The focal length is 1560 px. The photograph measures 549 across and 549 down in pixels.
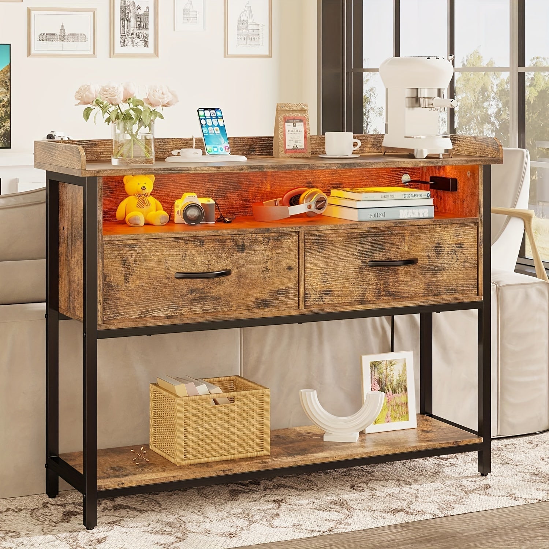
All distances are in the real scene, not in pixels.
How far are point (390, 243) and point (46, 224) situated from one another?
1.00 m

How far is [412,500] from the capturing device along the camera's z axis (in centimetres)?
459

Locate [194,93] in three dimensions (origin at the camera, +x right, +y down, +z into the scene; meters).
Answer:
(-0.59, -1.35, 11.65)

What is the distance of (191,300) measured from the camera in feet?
13.8

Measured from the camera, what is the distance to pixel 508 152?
6.99m

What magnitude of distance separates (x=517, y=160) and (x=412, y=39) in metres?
3.45

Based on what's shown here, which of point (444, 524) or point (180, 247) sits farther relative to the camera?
point (180, 247)

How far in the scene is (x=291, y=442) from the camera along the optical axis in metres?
4.84

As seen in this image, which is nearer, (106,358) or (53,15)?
(106,358)

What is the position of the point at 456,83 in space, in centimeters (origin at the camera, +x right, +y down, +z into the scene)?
(110, -115, 944)

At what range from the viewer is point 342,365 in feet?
17.0

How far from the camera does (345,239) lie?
4478mm

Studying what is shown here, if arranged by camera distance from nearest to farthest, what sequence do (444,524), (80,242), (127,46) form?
(444,524) < (80,242) < (127,46)

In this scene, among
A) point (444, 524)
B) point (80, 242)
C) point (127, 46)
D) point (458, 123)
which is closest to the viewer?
point (444, 524)

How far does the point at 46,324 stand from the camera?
447 centimetres

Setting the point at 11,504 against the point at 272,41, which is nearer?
the point at 11,504

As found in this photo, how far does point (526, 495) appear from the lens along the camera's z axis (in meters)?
4.64

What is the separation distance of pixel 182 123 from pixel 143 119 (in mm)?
7312

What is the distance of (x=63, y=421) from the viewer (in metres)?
4.60

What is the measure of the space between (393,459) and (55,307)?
3.76 ft

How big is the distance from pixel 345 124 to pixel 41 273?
700 centimetres

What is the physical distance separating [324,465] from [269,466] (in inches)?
7.7

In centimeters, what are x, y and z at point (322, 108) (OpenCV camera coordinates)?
(35, -123, 1157)
